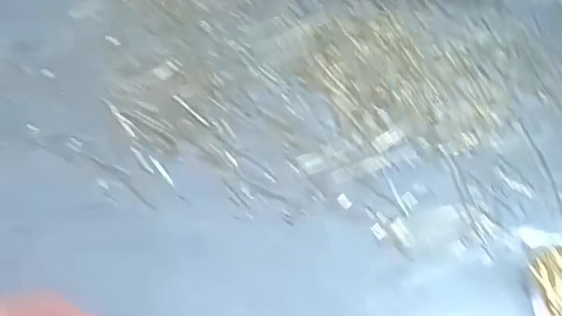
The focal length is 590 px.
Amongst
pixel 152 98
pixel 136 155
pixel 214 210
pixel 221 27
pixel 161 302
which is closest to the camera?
pixel 161 302

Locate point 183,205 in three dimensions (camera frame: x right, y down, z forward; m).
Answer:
(-0.067, 0.033, 0.422)

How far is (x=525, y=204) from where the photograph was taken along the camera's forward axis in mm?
420

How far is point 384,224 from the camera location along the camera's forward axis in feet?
1.343

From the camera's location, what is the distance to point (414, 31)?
0.593m

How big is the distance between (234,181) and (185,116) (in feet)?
0.284

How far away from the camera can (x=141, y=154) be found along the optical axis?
453mm

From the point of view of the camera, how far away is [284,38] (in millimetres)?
603

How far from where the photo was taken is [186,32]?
592mm

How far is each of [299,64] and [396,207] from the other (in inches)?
8.21

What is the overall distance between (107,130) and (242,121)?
0.105m

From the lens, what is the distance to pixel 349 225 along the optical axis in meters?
0.408

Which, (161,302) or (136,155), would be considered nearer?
(161,302)

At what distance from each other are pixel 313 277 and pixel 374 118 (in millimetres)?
170

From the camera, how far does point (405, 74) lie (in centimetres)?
54.3

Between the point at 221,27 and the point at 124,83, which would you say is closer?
the point at 124,83

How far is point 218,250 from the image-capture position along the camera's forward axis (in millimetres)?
393

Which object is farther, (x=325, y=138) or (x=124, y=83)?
(x=124, y=83)

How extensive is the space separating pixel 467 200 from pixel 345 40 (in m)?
0.230

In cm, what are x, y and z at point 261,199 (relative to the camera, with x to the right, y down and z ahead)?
(-1.3, 3.0, 42.5)

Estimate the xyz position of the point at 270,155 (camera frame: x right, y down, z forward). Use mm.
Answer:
(-7, -2, 457)

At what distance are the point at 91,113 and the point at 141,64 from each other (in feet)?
0.260

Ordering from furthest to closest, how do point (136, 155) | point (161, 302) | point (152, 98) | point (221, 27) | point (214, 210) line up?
point (221, 27)
point (152, 98)
point (136, 155)
point (214, 210)
point (161, 302)
